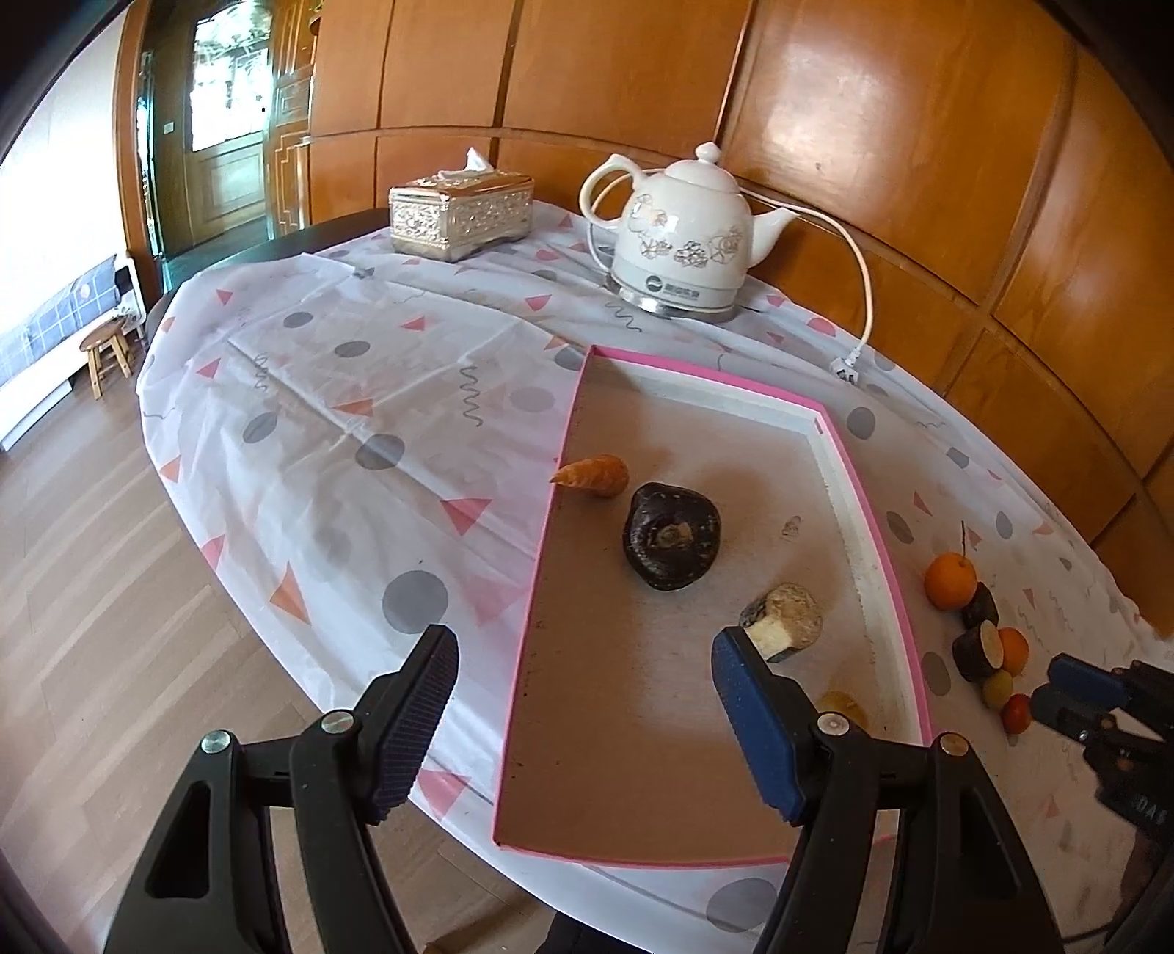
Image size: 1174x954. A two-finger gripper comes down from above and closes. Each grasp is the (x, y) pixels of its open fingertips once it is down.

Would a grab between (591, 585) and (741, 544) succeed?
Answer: Yes

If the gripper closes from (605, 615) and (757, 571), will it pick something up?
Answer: No

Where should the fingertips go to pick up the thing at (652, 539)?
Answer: [[599, 520], [726, 582]]

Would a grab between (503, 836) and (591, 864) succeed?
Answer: No

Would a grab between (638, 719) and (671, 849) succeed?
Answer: No

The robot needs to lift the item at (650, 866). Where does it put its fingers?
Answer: [[478, 680], [559, 669]]

